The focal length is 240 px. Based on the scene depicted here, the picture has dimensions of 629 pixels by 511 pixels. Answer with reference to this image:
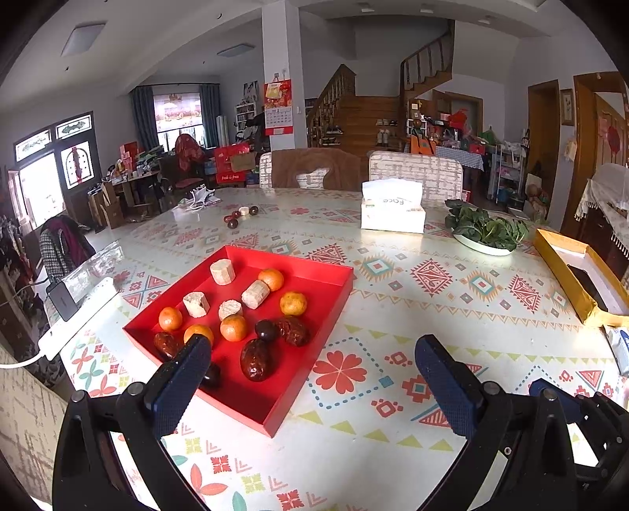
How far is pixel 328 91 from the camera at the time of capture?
3309 millimetres

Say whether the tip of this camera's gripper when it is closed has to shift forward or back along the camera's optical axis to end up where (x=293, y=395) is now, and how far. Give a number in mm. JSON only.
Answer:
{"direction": "forward", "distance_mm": 70}

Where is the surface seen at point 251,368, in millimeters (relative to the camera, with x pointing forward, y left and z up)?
(210, 60, -98)

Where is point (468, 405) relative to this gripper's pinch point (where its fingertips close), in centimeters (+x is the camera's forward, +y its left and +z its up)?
(-7.4, -5.0, -1.1)

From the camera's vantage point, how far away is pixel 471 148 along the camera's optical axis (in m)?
2.15

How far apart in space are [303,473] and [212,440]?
0.289ft

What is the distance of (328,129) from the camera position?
3.56m

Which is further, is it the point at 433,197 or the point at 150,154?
the point at 150,154

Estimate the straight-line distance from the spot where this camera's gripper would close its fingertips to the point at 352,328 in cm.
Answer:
16.6

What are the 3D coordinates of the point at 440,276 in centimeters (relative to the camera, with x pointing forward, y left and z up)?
(36.0, -20.9, -1.8)

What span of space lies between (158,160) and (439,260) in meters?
3.83

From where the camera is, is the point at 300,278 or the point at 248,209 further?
the point at 248,209

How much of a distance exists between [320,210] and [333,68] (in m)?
5.33

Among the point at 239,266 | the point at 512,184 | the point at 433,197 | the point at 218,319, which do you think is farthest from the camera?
the point at 512,184

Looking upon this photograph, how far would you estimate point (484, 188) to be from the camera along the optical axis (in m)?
3.18

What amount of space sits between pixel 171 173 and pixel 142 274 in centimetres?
338.8

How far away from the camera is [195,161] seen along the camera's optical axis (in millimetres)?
3138

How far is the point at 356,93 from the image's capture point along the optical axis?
4.09 m

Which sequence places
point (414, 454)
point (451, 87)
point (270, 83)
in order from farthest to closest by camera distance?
point (451, 87) > point (270, 83) > point (414, 454)

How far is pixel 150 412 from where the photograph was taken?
5.2 cm

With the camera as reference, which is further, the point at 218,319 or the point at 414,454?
the point at 218,319

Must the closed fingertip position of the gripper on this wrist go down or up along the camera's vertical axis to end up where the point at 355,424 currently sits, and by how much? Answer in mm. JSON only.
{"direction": "down", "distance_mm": 108}

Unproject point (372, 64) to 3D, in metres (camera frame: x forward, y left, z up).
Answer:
(3.625, -1.218, 4.155)

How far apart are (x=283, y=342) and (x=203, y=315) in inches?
5.02

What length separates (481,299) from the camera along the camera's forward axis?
300 millimetres

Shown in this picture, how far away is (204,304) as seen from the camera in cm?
30.8

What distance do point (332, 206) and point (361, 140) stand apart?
11.104 ft
